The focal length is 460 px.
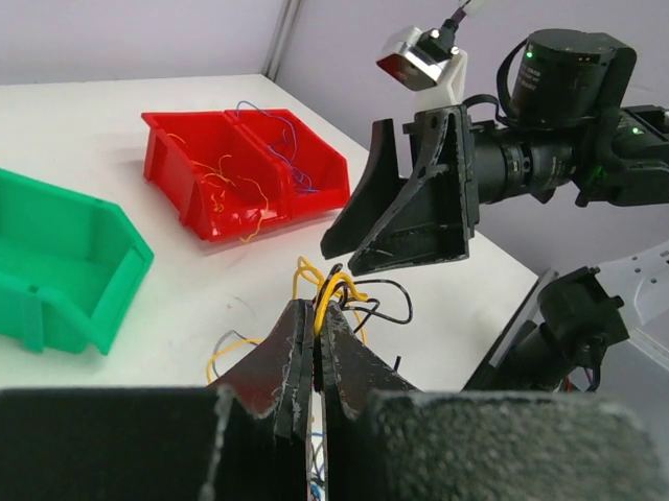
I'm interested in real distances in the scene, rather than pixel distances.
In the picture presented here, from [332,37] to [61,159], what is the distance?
59.0cm

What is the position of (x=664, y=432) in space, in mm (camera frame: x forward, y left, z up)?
(602, -436, -241)

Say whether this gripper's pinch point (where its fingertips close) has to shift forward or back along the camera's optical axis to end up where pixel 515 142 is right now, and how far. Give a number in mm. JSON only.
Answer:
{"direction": "forward", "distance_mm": 192}

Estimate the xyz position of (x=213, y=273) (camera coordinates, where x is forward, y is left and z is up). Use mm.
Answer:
(500, 134, -26)

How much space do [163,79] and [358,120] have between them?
1.248 feet

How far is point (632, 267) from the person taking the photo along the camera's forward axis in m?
0.49

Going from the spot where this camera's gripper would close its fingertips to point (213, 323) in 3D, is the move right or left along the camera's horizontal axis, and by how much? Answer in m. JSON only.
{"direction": "left", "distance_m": 0.116}

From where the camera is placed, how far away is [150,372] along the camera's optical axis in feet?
1.27

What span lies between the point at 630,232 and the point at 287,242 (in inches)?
21.97

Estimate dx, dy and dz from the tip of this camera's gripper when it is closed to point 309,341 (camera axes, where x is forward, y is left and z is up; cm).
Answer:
(-4.3, 0.0, -0.1)

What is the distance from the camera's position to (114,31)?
2.296 feet

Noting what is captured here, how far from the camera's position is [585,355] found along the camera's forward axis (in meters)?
0.49

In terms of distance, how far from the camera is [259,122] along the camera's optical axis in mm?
662

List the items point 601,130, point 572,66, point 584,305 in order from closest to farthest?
point 572,66, point 601,130, point 584,305

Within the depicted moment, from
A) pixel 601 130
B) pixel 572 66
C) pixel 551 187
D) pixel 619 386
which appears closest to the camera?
pixel 572 66

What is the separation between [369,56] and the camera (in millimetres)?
885

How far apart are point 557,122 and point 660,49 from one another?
0.47 meters

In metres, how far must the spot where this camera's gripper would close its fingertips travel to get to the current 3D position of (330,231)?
0.23

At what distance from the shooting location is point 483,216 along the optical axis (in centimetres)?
86.3

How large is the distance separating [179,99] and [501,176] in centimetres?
61.4

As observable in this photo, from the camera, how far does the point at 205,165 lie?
632mm

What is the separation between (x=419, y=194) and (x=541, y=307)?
0.30 m

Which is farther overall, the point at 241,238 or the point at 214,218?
the point at 241,238

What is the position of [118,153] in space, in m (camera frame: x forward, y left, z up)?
(0.597, 0.288, 0.129)

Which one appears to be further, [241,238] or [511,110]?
[241,238]

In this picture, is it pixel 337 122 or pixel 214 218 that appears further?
pixel 337 122

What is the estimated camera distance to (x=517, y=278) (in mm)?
752
